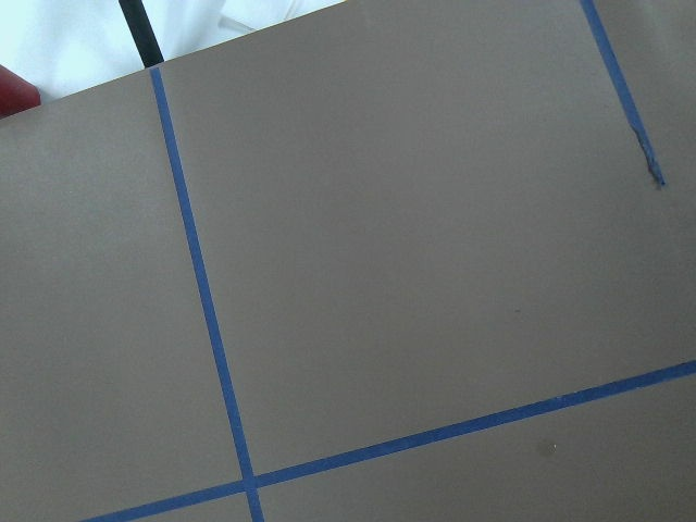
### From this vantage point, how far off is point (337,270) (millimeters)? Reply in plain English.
The depth is 450 mm.

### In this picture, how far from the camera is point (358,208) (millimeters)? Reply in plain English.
Somewhere near 454 mm.

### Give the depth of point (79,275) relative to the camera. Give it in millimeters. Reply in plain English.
The camera is 479 mm from point (79,275).

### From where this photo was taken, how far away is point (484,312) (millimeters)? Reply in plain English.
It's about 429 mm away.

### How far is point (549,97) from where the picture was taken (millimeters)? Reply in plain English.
Roughly 445 mm.

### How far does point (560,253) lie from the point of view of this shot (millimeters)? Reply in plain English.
About 428 mm.

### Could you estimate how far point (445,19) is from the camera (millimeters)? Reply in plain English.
Looks like 466 mm.

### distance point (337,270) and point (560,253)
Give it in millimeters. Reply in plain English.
Approximately 191 mm.

